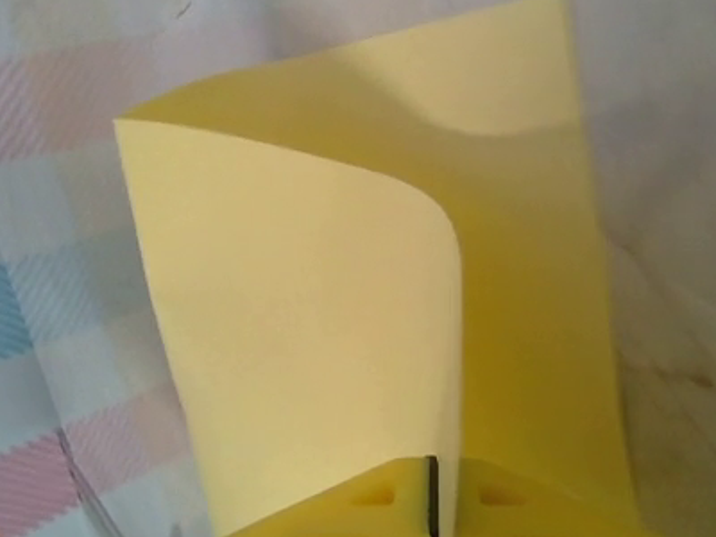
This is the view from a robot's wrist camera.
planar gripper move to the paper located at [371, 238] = 1.0 cm to the left / 2.6 cm up
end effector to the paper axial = 2.5 cm
